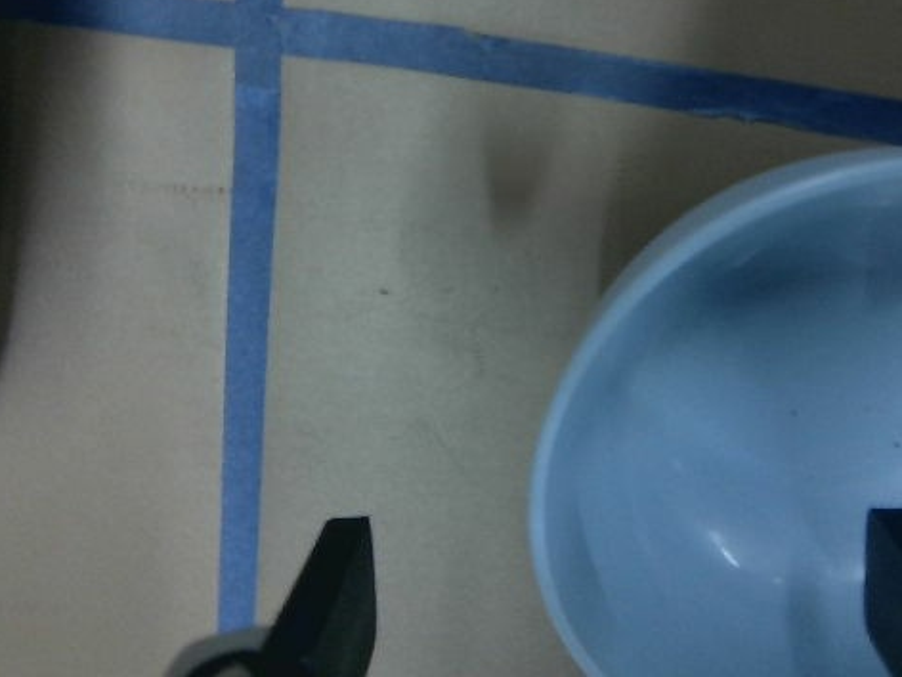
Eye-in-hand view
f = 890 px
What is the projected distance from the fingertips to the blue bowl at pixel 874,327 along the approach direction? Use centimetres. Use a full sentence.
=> The gripper's remaining advance to be level with the blue bowl at pixel 874,327 is 4.3 cm.
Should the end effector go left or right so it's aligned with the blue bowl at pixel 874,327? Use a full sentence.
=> Aligning the TCP with the blue bowl at pixel 874,327 requires a shift to the right.
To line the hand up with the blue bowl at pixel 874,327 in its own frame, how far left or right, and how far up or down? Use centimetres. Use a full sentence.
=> The alignment correction needed for the blue bowl at pixel 874,327 in gripper coordinates is 6.1 cm to the right and 2.9 cm up.
